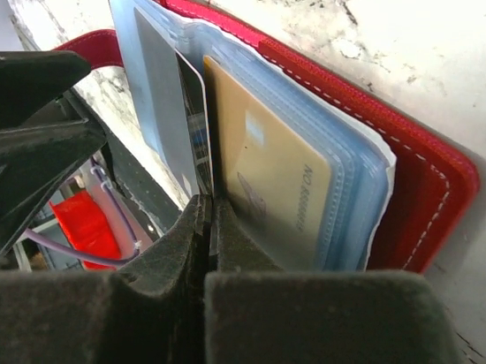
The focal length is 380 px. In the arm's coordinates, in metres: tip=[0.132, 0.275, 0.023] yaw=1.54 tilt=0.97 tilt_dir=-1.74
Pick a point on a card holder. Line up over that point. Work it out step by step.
Card holder: pixel (436, 182)
Going straight down, the gripper lands at: (240, 189)
Offset right in the image ≈ 0.065 m
Offset up in the image ≈ 0.064 m
Image right, in the arm's axes = (cos(yaw), sin(yaw)) = (cos(1.54), sin(1.54)) = (0.031, 1.000)
Image up, in the arm's axes = (-sin(yaw), cos(yaw)) = (-1.000, 0.031)
Move = offset right × image right + offset up × image up = 0.065 × (0.031, 1.000) + 0.064 × (-1.000, 0.031) = (-0.062, 0.067) m
New position = tip + move = (0.132, 0.275) + (-0.062, 0.067) = (0.070, 0.342) m
Distance to move = √((-0.062)² + 0.067²) = 0.091 m
Lined up before the move (within 0.02 m)? 0.091 ≥ 0.02, so no
